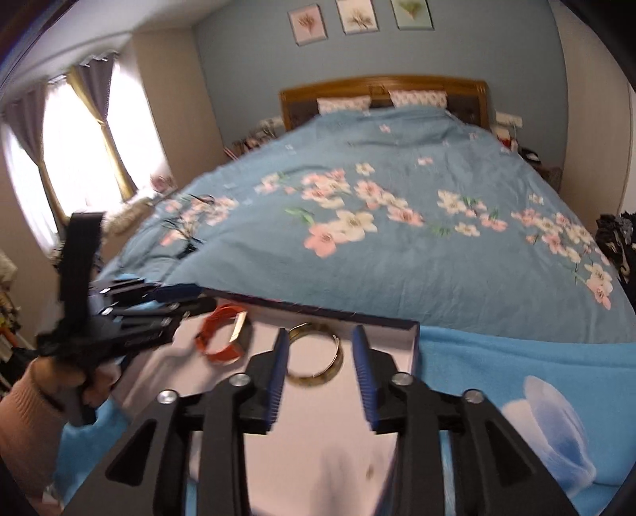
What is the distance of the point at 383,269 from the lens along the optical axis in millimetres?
388

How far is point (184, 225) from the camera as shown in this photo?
2.587 feet

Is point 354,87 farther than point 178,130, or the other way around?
point 178,130

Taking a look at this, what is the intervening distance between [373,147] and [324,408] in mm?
1061

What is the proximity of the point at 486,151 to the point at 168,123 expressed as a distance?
2633 millimetres

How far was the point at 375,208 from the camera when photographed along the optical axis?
53.2cm

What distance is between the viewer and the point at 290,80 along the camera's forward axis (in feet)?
5.71

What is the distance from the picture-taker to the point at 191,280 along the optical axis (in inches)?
18.65

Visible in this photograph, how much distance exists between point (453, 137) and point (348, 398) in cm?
152.4

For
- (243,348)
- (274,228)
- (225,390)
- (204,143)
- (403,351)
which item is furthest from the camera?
(204,143)

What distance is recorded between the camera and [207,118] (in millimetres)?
2150

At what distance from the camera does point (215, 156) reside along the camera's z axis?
2.42m

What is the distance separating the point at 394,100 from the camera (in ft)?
4.75

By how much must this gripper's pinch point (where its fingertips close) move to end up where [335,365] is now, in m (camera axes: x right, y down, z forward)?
(0.013, 0.043, 0.076)

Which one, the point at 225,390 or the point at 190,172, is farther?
the point at 190,172

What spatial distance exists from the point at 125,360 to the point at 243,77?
2.73m

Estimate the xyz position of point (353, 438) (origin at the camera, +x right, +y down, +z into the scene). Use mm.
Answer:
(27, 127, 157)

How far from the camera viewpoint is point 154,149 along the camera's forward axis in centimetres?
179.8

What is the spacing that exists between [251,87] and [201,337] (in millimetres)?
2637

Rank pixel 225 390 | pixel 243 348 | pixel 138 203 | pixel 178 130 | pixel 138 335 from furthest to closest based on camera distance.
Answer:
1. pixel 178 130
2. pixel 138 203
3. pixel 243 348
4. pixel 138 335
5. pixel 225 390

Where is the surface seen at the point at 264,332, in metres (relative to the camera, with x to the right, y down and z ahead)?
(-0.058, 0.061, 0.252)

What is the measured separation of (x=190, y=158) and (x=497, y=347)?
280.9 cm

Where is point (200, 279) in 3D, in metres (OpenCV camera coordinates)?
(-0.248, 0.009, 0.470)

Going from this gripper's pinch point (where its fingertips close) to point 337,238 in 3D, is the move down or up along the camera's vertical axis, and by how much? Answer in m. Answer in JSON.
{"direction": "up", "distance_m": 0.104}

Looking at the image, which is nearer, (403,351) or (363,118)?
(403,351)

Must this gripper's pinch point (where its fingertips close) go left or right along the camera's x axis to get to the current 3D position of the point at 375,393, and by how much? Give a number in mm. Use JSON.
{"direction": "right", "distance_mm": 17}

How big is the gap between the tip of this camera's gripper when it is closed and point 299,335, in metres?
0.11
